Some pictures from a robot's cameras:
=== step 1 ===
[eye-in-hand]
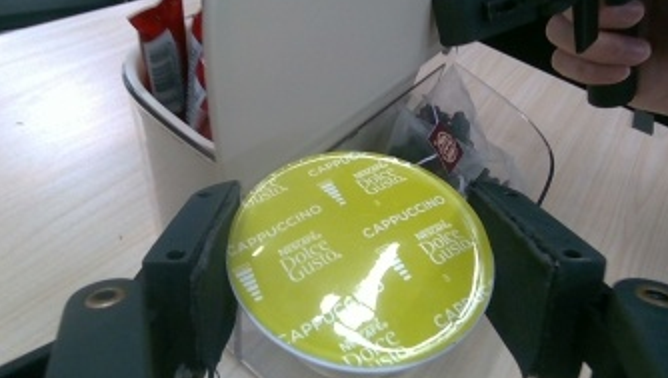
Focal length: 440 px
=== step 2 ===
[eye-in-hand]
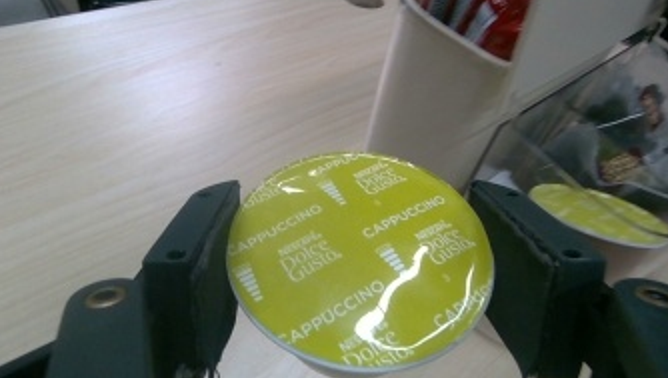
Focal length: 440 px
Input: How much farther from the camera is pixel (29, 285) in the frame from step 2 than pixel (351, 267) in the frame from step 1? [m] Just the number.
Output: 0.139
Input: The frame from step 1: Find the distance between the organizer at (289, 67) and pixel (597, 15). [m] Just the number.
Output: 0.154
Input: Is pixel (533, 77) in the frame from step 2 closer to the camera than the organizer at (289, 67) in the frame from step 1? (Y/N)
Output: N
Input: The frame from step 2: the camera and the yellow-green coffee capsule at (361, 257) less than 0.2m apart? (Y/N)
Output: Y
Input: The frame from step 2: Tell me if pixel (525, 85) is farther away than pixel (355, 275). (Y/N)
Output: Y
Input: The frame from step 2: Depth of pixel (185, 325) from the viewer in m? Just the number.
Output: 0.065
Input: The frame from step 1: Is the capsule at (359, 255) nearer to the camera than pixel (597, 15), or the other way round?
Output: capsule at (359, 255)
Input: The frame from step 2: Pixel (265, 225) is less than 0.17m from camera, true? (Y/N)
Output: Y
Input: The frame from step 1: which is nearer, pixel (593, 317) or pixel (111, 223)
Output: pixel (593, 317)
